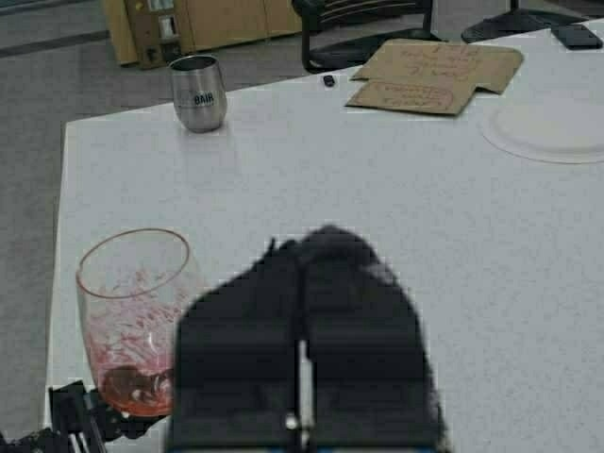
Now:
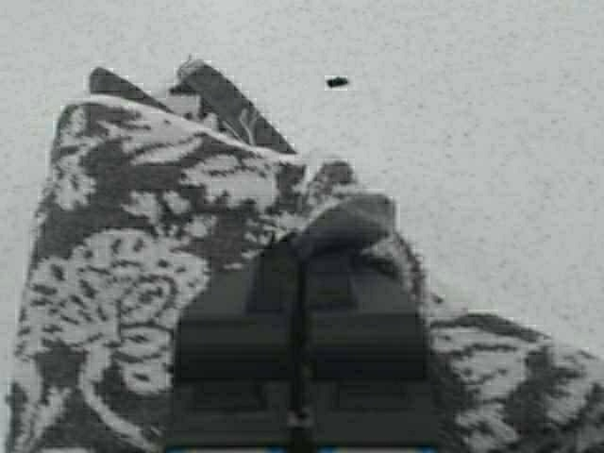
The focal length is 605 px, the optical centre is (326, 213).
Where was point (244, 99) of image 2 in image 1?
hidden
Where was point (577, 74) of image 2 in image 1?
[451, 337]
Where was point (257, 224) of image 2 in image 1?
hidden
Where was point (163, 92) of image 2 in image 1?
hidden
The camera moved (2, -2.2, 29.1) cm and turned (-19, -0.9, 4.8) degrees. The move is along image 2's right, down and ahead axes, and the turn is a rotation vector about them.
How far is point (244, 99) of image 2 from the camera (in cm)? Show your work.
Match in image 1: hidden, so can't triangulate
Estimated depth: about 25.0 cm
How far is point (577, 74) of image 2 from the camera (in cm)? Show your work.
Match in image 1: (451, 337)
Lens distortion: small
Corrected for the turn = (451, 337) rotated by (19, 0.9, -4.8) degrees = (461, 123)
Disparity in x = 461 - 577 = -116 px
Pixels from centre = 461 - 326 = 135 px
Depth = (focal length * move right - pixels from centre * move ahead) / disparity = (605 * 2 - 135 * 29.1) / (-116) = (1210 - 3928.5) / (-116) = -2718.5 / (-116) = 23.4 cm
